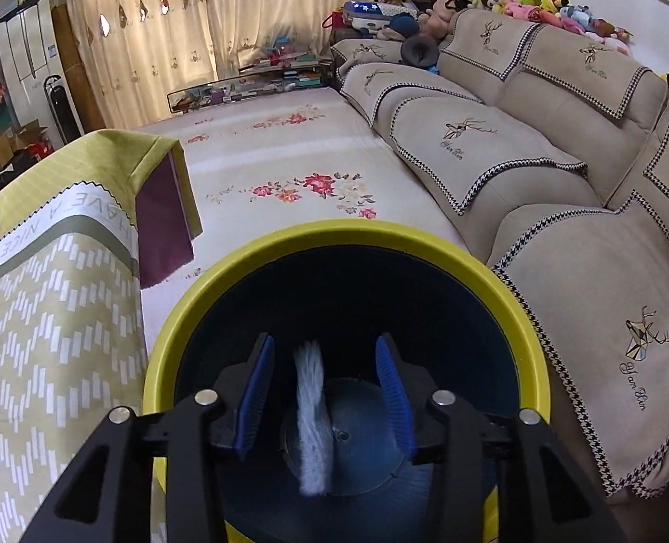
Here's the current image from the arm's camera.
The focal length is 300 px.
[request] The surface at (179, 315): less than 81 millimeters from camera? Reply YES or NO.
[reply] NO
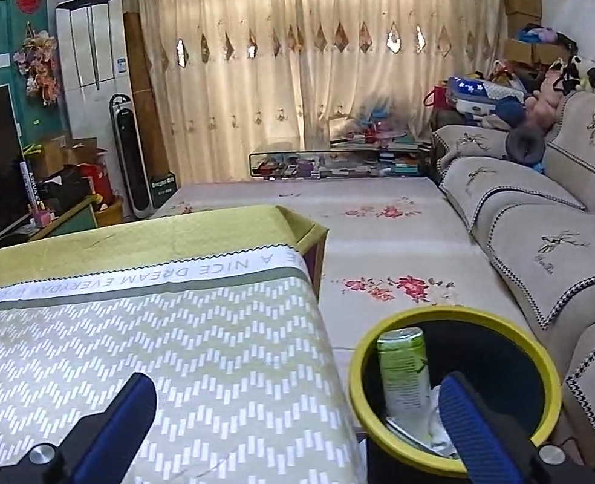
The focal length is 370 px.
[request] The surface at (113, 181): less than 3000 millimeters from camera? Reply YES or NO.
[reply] YES
